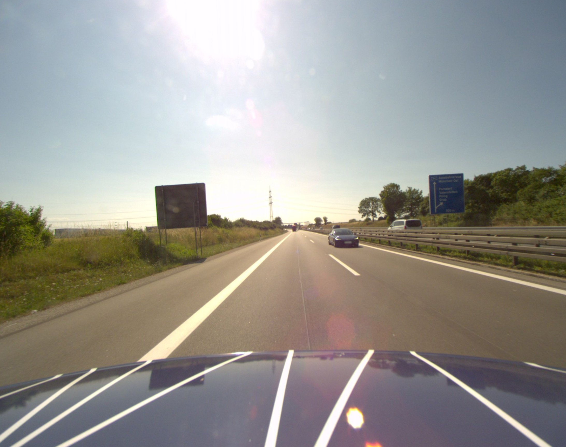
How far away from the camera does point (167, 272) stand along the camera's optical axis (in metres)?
10.7

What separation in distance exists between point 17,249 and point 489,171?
163 ft

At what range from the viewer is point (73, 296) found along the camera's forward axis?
288 inches

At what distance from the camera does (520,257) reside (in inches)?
257

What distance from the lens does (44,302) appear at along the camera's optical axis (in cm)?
619

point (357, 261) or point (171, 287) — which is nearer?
point (171, 287)

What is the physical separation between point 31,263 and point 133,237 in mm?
5335

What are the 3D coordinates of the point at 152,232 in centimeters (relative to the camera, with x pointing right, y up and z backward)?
(-950, -74, -1767)

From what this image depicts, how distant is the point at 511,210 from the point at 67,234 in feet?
129

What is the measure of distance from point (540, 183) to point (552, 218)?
7.10 m

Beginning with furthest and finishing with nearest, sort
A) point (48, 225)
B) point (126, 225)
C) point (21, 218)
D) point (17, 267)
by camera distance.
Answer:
point (126, 225)
point (48, 225)
point (21, 218)
point (17, 267)

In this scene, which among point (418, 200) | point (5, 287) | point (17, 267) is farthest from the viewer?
point (418, 200)

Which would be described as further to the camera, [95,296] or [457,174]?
[457,174]

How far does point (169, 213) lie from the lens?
54.4 ft

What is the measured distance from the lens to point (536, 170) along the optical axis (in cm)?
2981

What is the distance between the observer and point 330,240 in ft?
71.7

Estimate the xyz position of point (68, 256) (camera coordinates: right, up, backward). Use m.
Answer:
(-8.26, -1.27, -9.40)

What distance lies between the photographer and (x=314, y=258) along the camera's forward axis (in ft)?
40.9

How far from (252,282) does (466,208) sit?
129 ft

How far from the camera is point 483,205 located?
109ft

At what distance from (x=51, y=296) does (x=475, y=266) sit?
13.7 m

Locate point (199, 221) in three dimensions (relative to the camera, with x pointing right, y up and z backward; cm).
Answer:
(-563, 10, -1632)

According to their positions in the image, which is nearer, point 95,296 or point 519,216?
point 95,296
